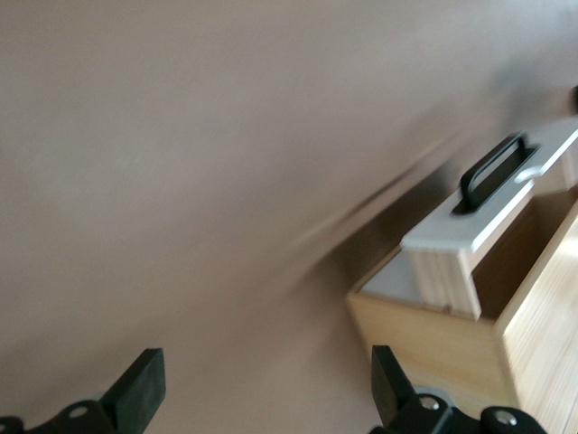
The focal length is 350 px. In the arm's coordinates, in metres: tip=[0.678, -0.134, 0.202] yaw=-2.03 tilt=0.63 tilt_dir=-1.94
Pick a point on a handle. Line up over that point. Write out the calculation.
Handle: at (474, 198)
Spot straight below the gripper: (152, 281)
Error right in the image ≈ 0.301 m
Error up in the image ≈ 0.075 m
Image right, in the arm's axes = (cos(yaw), sin(yaw)) = (cos(-2.03), sin(-2.03)) = (-0.443, -0.896)
Image up, in the arm's axes = (-sin(yaw), cos(yaw)) = (0.896, -0.443)
Move = error right · image right + error up · image up = 0.301 · (-0.443, -0.896) + 0.075 · (0.896, -0.443) = (-0.066, -0.303) m
Target = tip + move = (0.678, -0.134) + (-0.066, -0.303) = (0.612, -0.437) m
Length of the move = √((-0.066)² + (-0.303)²) = 0.310 m
Already lined up (within 0.02 m)? 0.310 ≥ 0.02, so no
